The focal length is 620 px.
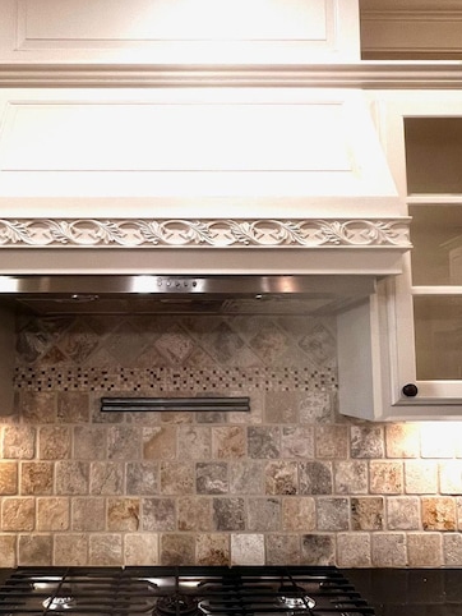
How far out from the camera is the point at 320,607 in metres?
1.49

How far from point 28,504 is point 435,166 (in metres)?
1.46

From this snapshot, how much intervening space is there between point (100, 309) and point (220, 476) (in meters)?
0.61

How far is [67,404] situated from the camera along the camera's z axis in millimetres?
1809

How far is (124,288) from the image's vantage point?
1406mm

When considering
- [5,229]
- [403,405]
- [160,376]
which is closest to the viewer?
[5,229]

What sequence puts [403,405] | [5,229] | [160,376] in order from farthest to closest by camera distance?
[160,376] → [403,405] → [5,229]

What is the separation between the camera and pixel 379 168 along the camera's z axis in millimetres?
1463

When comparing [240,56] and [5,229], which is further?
[240,56]

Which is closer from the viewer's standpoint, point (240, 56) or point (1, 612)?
point (1, 612)

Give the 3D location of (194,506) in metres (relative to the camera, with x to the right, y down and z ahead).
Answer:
(-0.11, 0.59, 1.82)

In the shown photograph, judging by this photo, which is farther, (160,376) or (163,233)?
(160,376)

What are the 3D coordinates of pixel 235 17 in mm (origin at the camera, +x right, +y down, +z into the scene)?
(9, -777, 1683)

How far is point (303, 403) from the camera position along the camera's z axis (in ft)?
6.15

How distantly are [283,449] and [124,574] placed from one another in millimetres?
581

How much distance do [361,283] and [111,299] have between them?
633 millimetres

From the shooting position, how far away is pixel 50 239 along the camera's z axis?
1.32 metres

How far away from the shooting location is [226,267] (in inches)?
54.1

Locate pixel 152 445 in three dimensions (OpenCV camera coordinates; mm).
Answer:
(-235, 409, 1825)

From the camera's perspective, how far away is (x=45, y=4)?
1636 mm

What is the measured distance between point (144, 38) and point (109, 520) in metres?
1.35

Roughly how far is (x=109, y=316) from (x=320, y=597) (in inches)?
37.9

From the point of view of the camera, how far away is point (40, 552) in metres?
1.76
